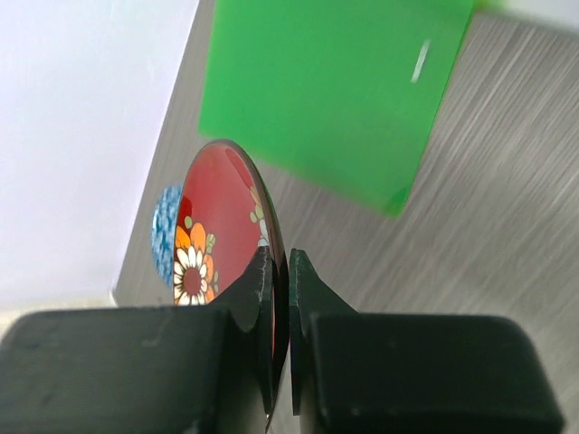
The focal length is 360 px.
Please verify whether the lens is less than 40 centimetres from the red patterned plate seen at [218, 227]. Yes.
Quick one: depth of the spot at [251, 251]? About 18.0 centimetres.
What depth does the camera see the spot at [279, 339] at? About 11.1 centimetres.
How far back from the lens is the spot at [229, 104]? About 42.3 centimetres.
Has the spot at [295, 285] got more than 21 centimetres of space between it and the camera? No.
